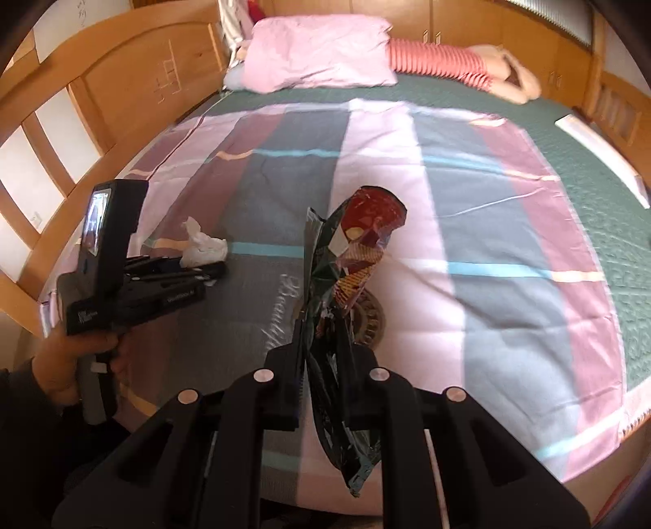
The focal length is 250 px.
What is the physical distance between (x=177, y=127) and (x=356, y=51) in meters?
0.595

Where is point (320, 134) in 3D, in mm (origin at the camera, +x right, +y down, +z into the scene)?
(-4, -238, 416)

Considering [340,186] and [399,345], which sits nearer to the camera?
[399,345]

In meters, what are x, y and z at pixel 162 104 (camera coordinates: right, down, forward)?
(-0.469, -0.467, 0.506)

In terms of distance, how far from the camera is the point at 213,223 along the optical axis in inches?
12.24

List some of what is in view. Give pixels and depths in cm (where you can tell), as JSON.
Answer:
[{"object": "quilt", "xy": [489, 228], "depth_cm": 25.7}, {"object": "red-striped plush toy", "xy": [440, 60]}, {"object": "pink pillow", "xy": [320, 53], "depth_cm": 56.8}, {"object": "tissue", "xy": [201, 245], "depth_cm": 24.4}]

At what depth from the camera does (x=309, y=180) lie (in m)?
0.336

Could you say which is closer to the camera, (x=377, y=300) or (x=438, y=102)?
(x=377, y=300)

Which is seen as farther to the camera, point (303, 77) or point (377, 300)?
point (303, 77)

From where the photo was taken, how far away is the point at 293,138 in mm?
417

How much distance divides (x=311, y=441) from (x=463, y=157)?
0.439 metres

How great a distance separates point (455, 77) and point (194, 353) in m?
1.081

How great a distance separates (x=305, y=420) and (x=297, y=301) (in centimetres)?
11.0

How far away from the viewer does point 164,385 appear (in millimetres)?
193

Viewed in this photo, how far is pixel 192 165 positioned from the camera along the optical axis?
418mm

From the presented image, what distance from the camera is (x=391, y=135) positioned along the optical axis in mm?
388

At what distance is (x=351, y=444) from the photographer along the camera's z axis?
0.086 m

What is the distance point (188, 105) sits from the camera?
612 millimetres
